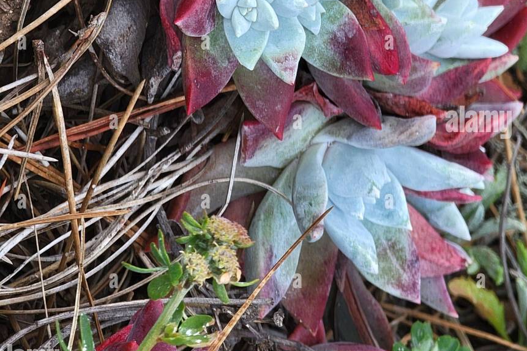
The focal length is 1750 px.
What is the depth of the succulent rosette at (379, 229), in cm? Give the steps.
Opposite edges: (242, 131), (502, 131)
Real size ≈ 9.1 cm
Size in pixels = 502 − 242 = 260 px
Distance = focal length × real size ÷ size in pixels = 1750 × 9.1 ÷ 260 = 61.2 cm
